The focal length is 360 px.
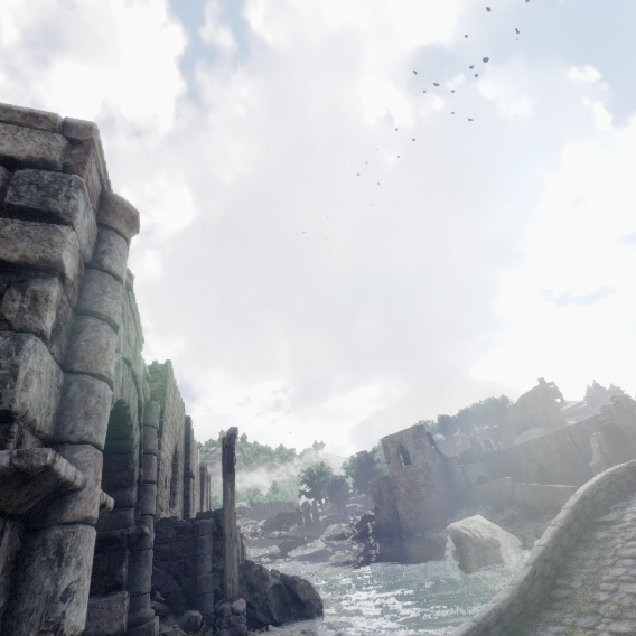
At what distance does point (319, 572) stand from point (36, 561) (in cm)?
4003

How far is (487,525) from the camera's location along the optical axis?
2696 cm

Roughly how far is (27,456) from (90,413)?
3.65 ft

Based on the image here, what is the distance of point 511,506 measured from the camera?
33.9 meters

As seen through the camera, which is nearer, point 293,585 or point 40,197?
point 40,197

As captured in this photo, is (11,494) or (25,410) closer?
(11,494)

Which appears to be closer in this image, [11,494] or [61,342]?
[11,494]

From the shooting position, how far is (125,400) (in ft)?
19.7

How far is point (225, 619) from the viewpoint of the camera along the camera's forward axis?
7.31 metres

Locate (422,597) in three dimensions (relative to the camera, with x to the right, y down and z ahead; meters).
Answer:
(6.53, 17.44, 21.53)

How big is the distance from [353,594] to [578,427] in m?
29.4

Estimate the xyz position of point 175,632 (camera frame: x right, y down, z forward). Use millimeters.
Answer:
(-3523, 7792, 8630)

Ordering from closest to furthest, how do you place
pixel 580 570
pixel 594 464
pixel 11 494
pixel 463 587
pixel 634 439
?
1. pixel 11 494
2. pixel 580 570
3. pixel 463 587
4. pixel 594 464
5. pixel 634 439

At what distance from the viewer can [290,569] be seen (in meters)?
37.6

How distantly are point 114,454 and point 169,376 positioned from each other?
24.9 feet

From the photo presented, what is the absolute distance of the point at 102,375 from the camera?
11.5ft

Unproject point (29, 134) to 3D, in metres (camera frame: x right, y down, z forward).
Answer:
(-2.98, -1.88, 3.84)

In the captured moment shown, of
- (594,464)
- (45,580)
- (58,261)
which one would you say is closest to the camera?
(45,580)

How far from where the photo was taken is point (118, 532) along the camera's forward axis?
6.49m

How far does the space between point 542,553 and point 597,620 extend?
1.98m

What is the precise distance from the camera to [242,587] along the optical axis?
14.1 m

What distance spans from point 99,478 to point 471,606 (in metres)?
23.0

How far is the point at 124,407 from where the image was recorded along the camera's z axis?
6228 millimetres
